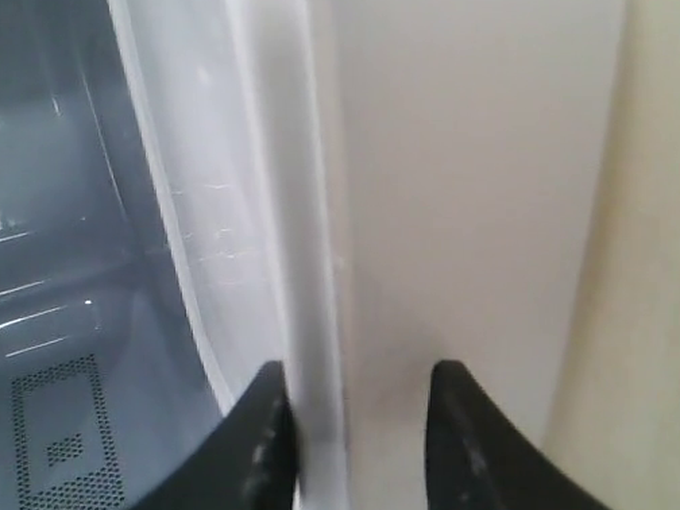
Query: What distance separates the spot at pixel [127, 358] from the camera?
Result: Around 18.4 in.
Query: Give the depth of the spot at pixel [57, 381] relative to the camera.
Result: I'd say 18.1 in.
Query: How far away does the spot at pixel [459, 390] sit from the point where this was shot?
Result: Around 4.1 in.
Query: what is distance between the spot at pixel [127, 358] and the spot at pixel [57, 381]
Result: About 1.8 in, straight-line.
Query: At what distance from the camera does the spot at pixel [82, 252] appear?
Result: 19.0 in from the camera.
